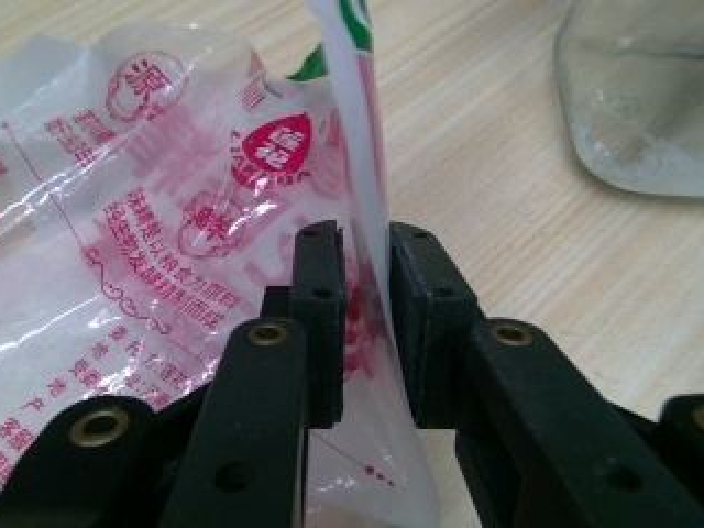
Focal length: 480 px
[INFO] the bag at x=84, y=254 camera range: 128 mm
[INFO] the spot at x=177, y=38 camera depth: 161 mm
[INFO] the spot at x=210, y=441 depth value: 52 mm
[INFO] the spot at x=247, y=67 distance from viewpoint: 156 mm
[INFO] depth to the spot at x=227, y=73: 153 mm
[INFO] camera-to-spot at x=166, y=108 distance: 147 mm
[INFO] the spot at x=56, y=71 z-depth: 154 mm
[INFO] depth of the spot at x=300, y=133: 140 mm
